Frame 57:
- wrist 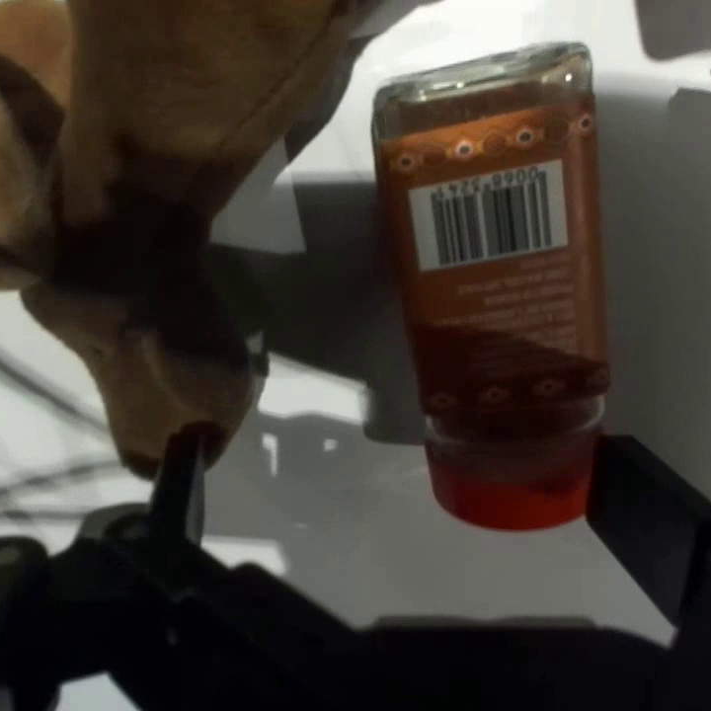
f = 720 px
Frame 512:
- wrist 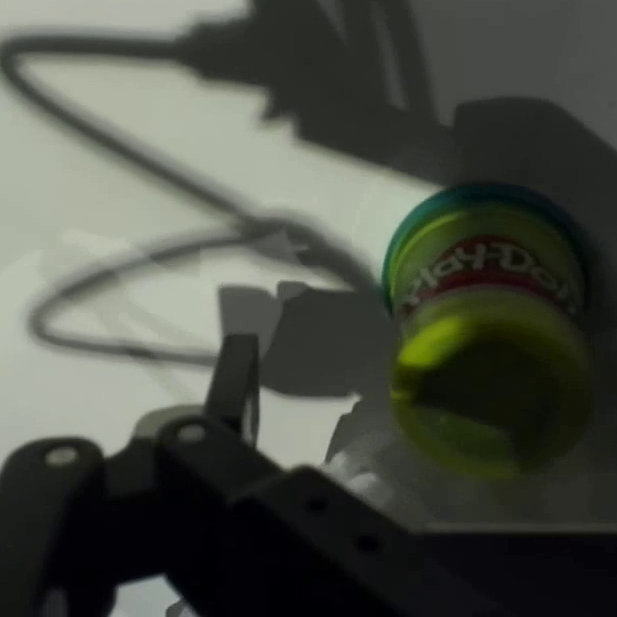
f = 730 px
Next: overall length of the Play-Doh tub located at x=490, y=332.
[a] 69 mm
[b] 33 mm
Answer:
a
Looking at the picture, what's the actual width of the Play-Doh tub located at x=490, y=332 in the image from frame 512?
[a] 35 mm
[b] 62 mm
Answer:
a
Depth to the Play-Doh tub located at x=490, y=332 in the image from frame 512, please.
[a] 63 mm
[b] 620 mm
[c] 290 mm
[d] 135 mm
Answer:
d
